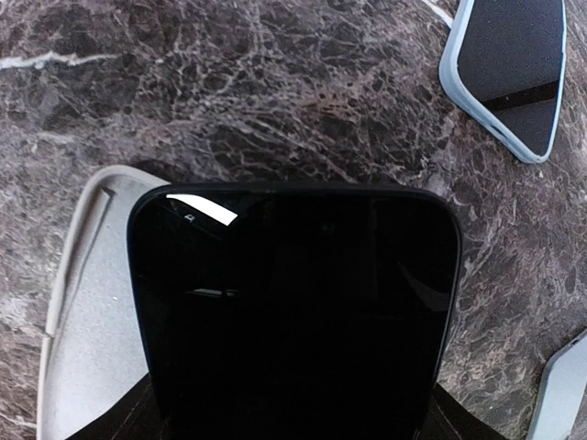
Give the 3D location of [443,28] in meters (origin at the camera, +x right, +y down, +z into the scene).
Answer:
(0.075, -0.091, 0.116)

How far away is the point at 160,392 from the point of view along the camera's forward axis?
0.071 metres

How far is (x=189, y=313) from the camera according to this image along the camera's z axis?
0.216ft

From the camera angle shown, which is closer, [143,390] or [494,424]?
[143,390]

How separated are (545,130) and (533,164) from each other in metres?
0.020

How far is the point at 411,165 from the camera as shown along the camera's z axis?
0.117 meters

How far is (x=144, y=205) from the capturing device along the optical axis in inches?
2.39

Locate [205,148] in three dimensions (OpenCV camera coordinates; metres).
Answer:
(-0.027, -0.025, 0.104)

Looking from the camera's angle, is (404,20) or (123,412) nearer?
(123,412)

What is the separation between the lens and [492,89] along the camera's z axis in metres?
0.110

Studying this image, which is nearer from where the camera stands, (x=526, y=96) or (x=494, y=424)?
(x=526, y=96)

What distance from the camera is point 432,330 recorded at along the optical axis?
2.51 inches

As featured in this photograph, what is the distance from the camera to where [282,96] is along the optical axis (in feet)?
0.352

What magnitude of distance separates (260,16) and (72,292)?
128 mm

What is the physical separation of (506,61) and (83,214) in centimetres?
19.4

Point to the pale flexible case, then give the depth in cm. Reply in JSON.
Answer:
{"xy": [87, 303], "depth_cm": 10.0}

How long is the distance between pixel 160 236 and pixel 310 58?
0.087 meters

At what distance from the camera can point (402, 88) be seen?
4.50 inches
